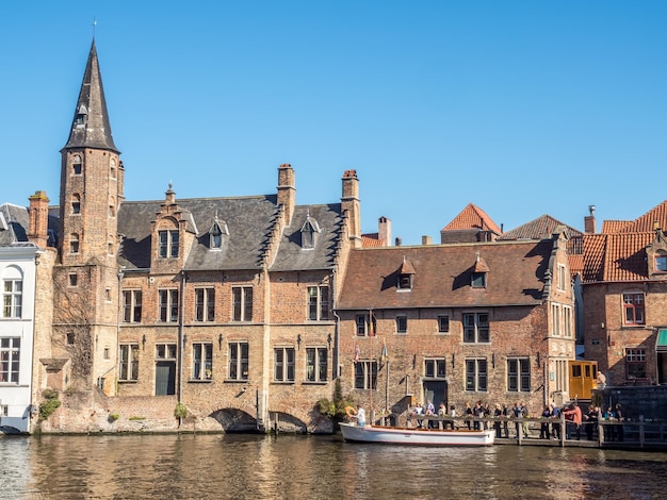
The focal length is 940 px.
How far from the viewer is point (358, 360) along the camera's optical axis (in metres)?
53.1

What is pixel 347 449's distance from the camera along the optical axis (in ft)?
149

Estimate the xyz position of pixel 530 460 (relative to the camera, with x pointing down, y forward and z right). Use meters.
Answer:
(9.14, 40.94, 8.54)

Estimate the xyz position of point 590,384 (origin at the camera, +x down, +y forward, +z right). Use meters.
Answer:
(7.67, 53.62, 14.64)

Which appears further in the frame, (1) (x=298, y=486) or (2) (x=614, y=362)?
(2) (x=614, y=362)

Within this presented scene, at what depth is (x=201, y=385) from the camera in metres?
55.0

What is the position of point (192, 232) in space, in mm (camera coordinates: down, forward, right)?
(-1077, 57750, -8651)

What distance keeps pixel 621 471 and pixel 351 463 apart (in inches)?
437

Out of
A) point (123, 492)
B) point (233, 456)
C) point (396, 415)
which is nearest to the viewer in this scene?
point (123, 492)

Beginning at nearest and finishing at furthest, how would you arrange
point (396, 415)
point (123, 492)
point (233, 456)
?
point (123, 492) → point (233, 456) → point (396, 415)

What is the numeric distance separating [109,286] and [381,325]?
16.5 metres

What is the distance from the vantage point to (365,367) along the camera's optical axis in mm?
52969

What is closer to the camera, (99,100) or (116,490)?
(116,490)

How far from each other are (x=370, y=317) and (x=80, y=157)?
19.7 m

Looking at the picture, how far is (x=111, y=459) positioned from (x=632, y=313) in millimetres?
32560

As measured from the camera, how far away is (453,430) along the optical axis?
46.3 m

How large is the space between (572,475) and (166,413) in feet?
84.7

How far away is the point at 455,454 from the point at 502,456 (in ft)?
7.17

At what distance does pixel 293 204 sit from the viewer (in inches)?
2301

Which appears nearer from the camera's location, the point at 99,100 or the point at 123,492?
the point at 123,492

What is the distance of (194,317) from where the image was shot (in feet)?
184

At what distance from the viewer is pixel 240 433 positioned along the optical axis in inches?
2143

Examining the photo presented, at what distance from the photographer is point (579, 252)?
69188 mm
